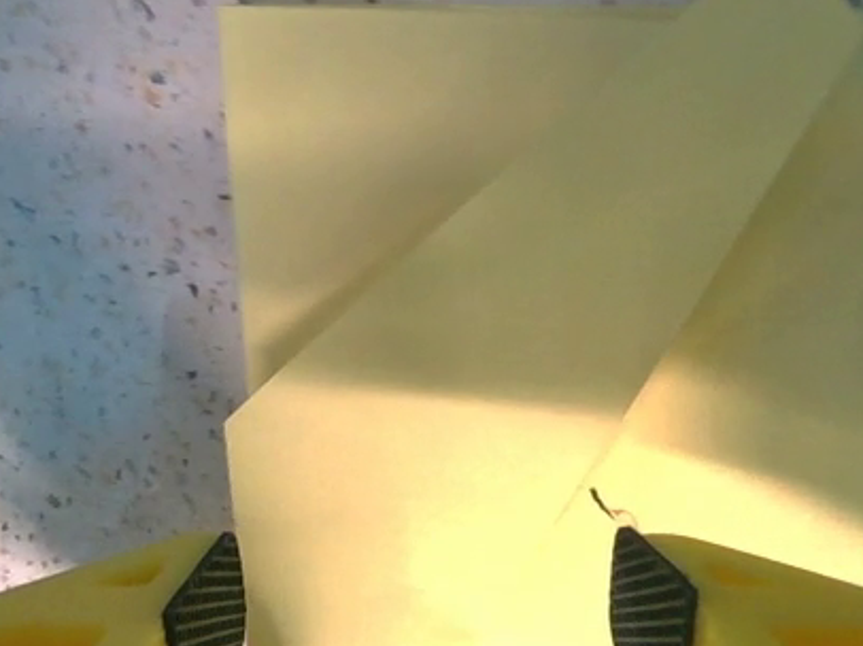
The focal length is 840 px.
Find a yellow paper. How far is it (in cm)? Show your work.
Location: (411, 455)
Opposite edges: (415, 249), (625, 407)
Span in pixels = √((625 − 415)² + (407 − 249)²) = 263 px
Physical span ≈ 3.3 cm
Depth = focal length × physical span / span in pixels = 840 × 3.3 / 263 = 10.5 cm
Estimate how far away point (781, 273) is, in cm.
9.6
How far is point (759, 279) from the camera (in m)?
0.097
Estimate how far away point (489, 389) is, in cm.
10.6
